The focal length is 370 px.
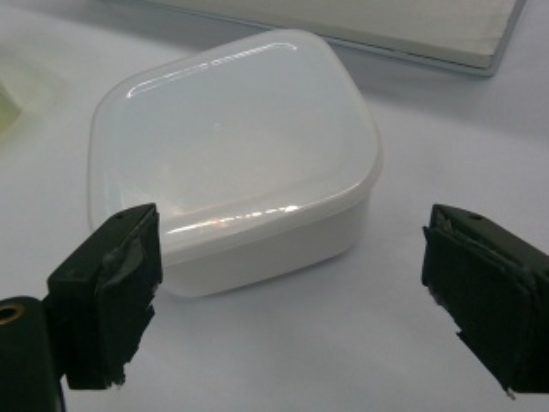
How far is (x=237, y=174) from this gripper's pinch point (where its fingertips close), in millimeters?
46

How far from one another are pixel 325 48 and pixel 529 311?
5.87 inches

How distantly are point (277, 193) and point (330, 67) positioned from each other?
71 mm

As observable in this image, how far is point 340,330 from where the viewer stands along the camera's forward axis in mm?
176

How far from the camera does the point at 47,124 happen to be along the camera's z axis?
29.1cm

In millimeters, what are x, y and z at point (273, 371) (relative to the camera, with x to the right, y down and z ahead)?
(-1, 76, 171)

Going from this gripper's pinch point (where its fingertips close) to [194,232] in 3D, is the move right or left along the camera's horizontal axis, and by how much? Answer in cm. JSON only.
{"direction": "left", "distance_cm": 3.4}

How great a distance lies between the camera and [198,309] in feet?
0.631

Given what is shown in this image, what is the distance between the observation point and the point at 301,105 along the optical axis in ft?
0.538

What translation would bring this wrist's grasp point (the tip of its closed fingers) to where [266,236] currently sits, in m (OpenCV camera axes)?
(-0.007, 0.005, 0.029)

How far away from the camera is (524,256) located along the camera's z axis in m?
0.071

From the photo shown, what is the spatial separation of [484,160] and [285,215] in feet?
0.446

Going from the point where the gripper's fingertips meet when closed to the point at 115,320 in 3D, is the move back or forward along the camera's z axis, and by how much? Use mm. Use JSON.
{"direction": "back", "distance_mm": 44}

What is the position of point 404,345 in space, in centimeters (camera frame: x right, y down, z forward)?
(5.8, 6.2, 16.8)

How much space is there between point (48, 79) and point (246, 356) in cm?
30.0

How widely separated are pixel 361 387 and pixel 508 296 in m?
0.111

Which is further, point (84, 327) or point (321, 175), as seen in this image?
point (321, 175)

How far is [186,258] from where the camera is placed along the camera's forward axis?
0.141 m

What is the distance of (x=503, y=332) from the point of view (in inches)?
2.83

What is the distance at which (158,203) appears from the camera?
14.8 cm

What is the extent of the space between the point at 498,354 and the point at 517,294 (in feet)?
0.046

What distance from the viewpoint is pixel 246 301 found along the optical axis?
0.624 ft

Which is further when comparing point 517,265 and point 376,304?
point 376,304

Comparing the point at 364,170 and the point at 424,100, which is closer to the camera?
the point at 364,170

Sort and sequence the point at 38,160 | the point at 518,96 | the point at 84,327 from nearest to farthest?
the point at 84,327
the point at 518,96
the point at 38,160

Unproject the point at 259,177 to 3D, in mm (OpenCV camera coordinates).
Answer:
(-6, -11, 148)

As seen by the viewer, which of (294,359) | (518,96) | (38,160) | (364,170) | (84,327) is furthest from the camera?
(38,160)
